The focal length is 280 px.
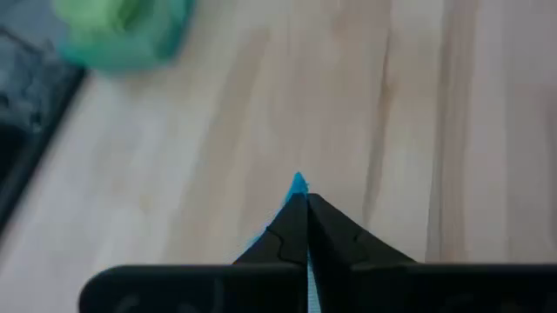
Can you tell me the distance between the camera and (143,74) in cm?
41.1

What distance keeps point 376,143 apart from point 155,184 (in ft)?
0.794

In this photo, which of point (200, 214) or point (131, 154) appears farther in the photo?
point (131, 154)

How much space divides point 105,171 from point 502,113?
0.425 metres

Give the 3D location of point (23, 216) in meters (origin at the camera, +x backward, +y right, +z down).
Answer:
(-0.396, -0.366, 0.082)

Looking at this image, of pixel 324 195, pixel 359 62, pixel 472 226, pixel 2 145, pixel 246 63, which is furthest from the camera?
pixel 2 145

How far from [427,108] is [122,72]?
0.430m

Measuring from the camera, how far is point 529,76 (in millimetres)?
212

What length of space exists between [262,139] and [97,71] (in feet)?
1.180

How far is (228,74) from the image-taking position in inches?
13.41

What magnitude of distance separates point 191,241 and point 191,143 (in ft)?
0.359

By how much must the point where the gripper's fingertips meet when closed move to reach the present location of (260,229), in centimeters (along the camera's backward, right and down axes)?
(-14.1, -2.8, 4.3)

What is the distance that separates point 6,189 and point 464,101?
59.1cm

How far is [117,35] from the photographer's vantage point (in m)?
0.369

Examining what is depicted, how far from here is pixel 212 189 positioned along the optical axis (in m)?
0.287

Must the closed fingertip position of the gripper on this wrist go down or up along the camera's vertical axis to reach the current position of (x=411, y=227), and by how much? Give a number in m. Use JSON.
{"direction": "down", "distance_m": 0.031}

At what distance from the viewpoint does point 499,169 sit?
0.197 meters

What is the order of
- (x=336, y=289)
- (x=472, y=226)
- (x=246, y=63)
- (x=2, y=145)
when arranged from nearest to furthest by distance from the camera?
(x=336, y=289) < (x=472, y=226) < (x=246, y=63) < (x=2, y=145)

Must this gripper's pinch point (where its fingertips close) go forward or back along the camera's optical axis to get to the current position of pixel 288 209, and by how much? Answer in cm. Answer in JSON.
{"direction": "back", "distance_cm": 2.1}

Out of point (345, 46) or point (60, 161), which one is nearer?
point (345, 46)

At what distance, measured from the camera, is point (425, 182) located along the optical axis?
0.213 metres

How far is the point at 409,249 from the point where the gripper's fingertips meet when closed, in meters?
0.131

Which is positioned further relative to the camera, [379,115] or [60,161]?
[60,161]

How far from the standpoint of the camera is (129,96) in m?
0.403

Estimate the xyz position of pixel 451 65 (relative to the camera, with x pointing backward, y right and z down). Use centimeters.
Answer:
(-23.8, 14.6, -8.0)

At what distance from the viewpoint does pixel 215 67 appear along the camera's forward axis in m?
0.355

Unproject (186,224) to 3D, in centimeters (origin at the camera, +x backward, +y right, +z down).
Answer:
(-28.3, -9.5, 6.6)
